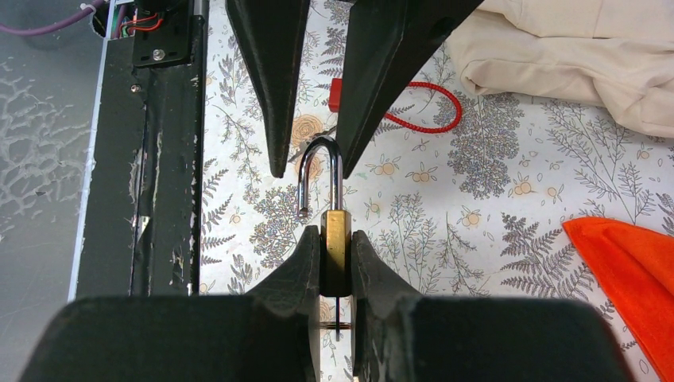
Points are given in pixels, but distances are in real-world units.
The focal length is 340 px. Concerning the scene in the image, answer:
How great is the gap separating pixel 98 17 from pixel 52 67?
0.287 ft

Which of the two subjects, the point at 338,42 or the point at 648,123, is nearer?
the point at 648,123

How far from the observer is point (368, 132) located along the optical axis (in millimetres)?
136

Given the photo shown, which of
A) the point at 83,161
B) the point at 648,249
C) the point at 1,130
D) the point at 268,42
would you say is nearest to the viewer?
the point at 268,42

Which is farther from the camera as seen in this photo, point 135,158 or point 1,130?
point 1,130

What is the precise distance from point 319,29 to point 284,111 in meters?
0.331

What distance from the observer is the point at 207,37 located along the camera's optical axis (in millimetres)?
420

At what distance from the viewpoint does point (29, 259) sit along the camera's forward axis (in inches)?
13.98

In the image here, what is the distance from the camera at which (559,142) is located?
13.28 inches

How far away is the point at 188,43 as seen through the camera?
16.17 inches

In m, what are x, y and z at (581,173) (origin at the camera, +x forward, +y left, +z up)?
(0.326, -0.231, 0.020)

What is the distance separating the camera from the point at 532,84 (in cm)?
31.9

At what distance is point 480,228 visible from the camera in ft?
1.055

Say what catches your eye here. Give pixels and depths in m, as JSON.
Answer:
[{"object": "padlock", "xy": [336, 248], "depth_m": 0.122}]

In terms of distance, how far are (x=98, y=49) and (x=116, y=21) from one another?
0.049m

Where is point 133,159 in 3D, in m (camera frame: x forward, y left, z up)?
(0.376, 0.229, 0.039)

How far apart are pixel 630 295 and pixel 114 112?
551 mm

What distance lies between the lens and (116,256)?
345 millimetres
